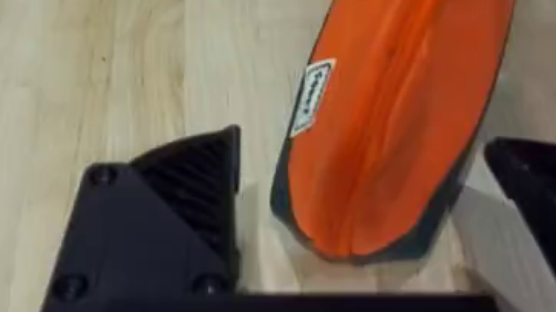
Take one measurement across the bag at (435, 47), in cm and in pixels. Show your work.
Physical size: about 7.8 cm
Edge pixels: (329, 11), (499, 69)
Size in pixels = sqrt((499 - 329)^2 + (69 - 11)^2) = 180 px
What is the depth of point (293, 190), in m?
0.23
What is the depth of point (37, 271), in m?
0.29
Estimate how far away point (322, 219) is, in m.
0.21
